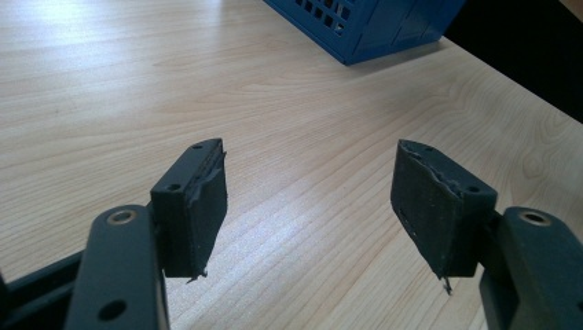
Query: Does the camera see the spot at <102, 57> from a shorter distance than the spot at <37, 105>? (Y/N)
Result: N
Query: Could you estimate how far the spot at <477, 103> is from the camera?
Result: Around 378 mm
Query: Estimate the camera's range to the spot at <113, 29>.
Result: Around 272 mm
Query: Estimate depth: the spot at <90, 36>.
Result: Around 257 mm
